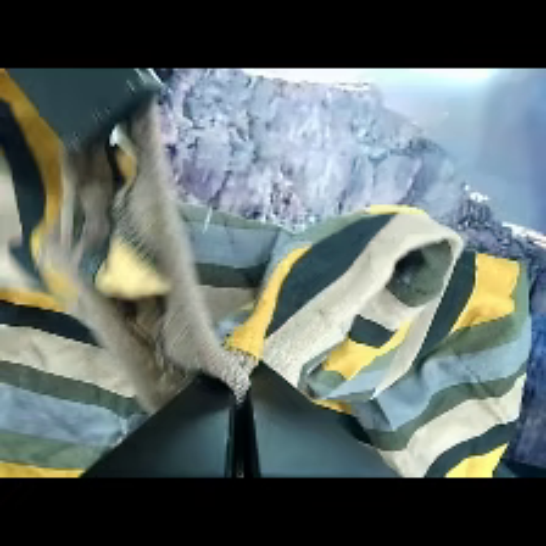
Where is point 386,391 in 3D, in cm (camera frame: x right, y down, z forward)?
(9.3, 5.5, 34.8)

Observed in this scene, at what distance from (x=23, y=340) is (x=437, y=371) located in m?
0.259

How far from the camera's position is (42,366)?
1.122 feet

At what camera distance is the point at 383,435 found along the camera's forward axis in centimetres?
35.2

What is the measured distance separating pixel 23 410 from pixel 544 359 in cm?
33.6

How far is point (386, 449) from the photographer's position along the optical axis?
1.161 ft

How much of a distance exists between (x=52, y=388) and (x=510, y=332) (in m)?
0.282

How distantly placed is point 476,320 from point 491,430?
75mm

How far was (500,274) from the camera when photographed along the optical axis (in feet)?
1.114

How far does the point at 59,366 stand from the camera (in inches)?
13.49

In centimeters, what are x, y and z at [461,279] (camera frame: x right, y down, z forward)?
(13.4, -1.4, 33.3)

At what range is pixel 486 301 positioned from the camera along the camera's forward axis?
33.9 centimetres

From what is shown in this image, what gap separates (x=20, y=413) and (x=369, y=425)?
21.6 centimetres

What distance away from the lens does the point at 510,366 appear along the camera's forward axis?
346 mm

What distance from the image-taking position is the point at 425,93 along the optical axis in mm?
370

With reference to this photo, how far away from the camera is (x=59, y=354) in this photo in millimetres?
342

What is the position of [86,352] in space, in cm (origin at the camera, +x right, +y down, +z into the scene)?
(-9.2, 3.1, 34.3)
